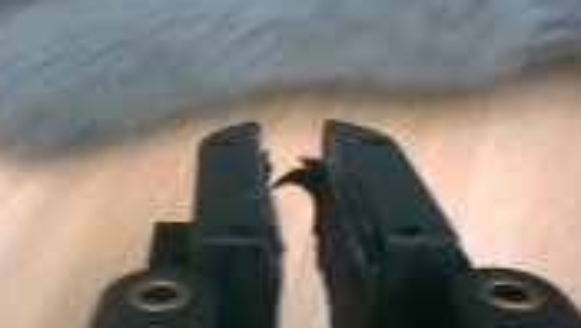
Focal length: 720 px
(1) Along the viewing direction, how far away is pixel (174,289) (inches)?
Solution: 2.9
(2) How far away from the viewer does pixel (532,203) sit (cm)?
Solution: 15.6
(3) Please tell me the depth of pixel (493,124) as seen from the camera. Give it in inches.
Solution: 6.4
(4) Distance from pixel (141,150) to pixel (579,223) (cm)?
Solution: 9.3
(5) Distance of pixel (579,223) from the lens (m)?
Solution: 0.157
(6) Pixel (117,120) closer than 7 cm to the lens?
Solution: No.
